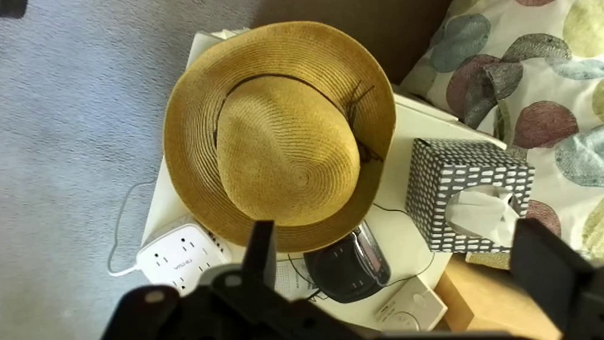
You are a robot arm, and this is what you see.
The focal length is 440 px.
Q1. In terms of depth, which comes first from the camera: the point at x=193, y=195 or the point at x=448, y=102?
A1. The point at x=193, y=195, by the look of it.

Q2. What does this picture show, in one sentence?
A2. It shows a view from above of a straw hat on a white table, surrounded by a tissue box and some small electrical items.

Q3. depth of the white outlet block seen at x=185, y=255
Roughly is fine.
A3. Roughly 63 cm.

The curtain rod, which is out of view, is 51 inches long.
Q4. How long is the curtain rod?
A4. The curtain rod is 51 inches long.

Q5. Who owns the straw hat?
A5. The photo can't tell me who owns it.

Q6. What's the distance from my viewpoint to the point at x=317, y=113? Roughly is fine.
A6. That's 50 cm.

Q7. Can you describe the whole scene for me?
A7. A wide-brimmed straw hat rests on a small white table, with a patterned tissue box, a black device and a white power outlet block around it. Bluish-grey carpet covers the floor on the left, and fabric printed with colourful rounded shapes is at the upper right. Dark gripper parts show along the bottom edge.

